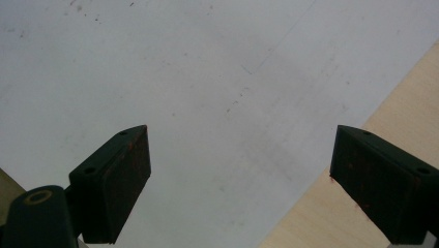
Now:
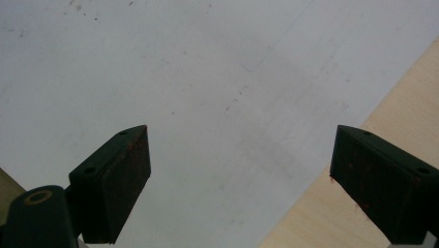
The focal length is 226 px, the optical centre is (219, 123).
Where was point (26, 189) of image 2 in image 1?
[26, 189]
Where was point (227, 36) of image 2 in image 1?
[228, 38]
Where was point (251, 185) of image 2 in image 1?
[251, 186]
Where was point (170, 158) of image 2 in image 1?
[170, 159]
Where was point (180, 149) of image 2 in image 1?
[181, 150]
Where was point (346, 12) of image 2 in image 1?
[347, 15]
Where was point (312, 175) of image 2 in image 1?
[311, 176]
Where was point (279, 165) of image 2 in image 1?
[279, 167]
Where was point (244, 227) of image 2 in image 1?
[244, 228]
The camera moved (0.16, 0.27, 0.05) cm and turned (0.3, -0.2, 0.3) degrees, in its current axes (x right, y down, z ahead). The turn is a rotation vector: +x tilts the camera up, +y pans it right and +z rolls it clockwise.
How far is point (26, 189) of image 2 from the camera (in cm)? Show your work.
Same point in image 1: (26, 189)
Lens distortion: small
Corrected for the turn = (26, 189) rotated by (-0.3, 0.2, -0.3) degrees = (27, 191)
Disparity in y = 191 − 189 = 2 px, too small to triangulate
Depth by eye ≈ 24.4 cm
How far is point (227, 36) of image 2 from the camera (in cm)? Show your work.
Same point in image 1: (228, 38)
Lens distortion: small
Corrected for the turn = (228, 38) rotated by (-0.3, 0.2, -0.3) degrees = (228, 39)
Disparity in y = 39 − 36 = 3 px, too small to triangulate
Depth by eye ≈ 24.1 cm
